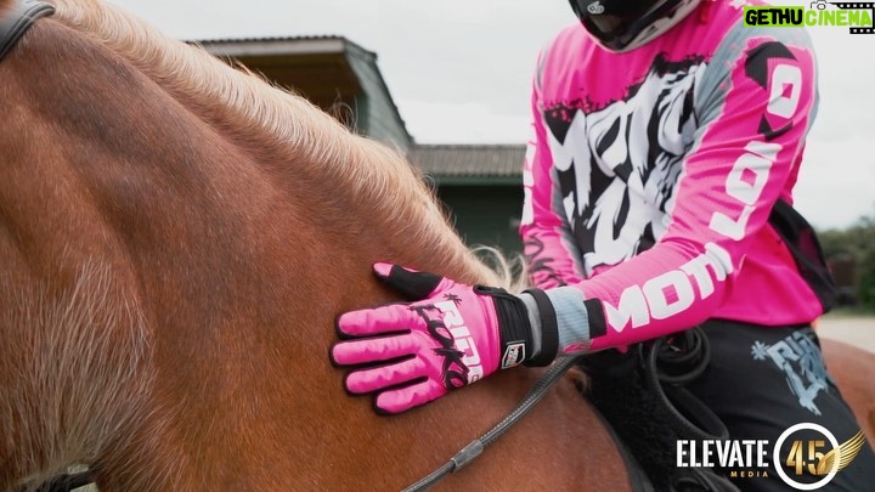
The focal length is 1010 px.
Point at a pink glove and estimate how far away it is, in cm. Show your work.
Location: (433, 339)
Edges: (333, 356), (554, 329)
Size in the image = √((554 - 333)² + (356 - 329)²) = 223 px
Physical size ≈ 24.0 cm
Depth = focal length · physical size / size in the image = 1010 · 24.0 / 223 = 108.7 cm
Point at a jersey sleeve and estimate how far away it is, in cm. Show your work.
Location: (706, 196)
Edges: (611, 346), (806, 35)
Size in the image = √((806 - 611)² + (346 - 35)²) = 367 px
Physical size ≈ 43.5 cm
Depth = focal length · physical size / size in the image = 1010 · 43.5 / 367 = 119.7 cm
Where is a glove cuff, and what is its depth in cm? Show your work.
Location: (511, 326)
Edges: (498, 288), (521, 362)
Size in the image = √((521 - 498)² + (362 - 288)²) = 77 px
Physical size ≈ 8.6 cm
Depth = focal length · physical size / size in the image = 1010 · 8.6 / 77 = 112.8 cm
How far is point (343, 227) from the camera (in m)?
1.112
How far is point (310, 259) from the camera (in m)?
1.069
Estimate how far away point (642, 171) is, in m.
1.324
